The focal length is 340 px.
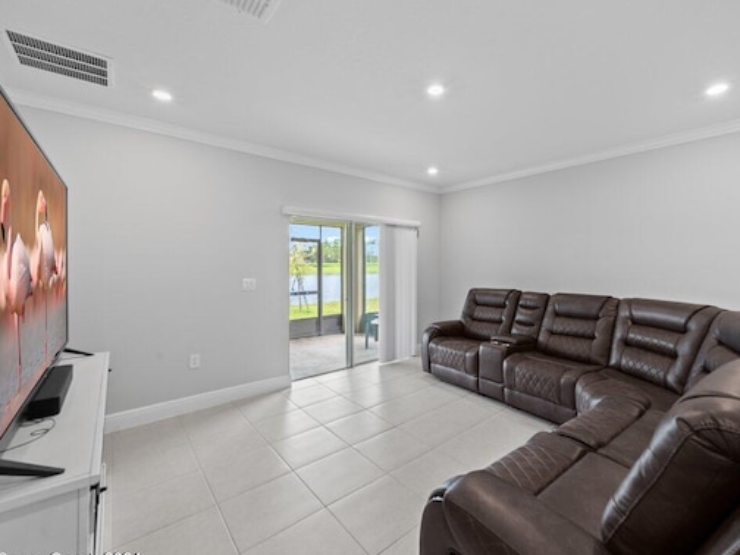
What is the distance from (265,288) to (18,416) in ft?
8.20

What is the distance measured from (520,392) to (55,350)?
3.26 metres

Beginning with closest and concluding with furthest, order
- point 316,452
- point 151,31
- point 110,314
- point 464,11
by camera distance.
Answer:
point 464,11 → point 151,31 → point 316,452 → point 110,314

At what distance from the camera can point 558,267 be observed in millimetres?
3977

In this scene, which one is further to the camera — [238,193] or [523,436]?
[238,193]

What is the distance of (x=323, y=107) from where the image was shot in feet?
9.07

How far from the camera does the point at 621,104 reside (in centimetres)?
246

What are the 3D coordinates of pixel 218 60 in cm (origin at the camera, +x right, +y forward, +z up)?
(-89, 218, 131)

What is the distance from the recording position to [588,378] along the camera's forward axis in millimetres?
2600

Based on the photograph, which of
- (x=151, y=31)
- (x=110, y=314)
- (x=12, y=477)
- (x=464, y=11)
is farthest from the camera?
(x=110, y=314)

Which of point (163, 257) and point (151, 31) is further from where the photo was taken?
point (163, 257)

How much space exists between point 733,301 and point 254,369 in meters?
4.59

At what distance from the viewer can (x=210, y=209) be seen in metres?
3.49

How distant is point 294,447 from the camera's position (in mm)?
2684

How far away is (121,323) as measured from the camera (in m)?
3.11

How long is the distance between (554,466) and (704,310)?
217 centimetres

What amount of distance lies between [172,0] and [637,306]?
12.8 feet

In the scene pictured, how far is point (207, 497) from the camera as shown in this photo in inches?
85.9

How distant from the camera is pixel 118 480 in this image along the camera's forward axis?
7.83 feet

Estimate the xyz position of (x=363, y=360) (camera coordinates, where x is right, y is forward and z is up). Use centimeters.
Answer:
(-5, 492, -117)

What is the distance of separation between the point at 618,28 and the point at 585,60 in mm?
295

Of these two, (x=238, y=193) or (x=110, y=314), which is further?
(x=238, y=193)

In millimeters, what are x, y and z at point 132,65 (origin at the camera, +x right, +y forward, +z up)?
(-1425, 2278, 1304)
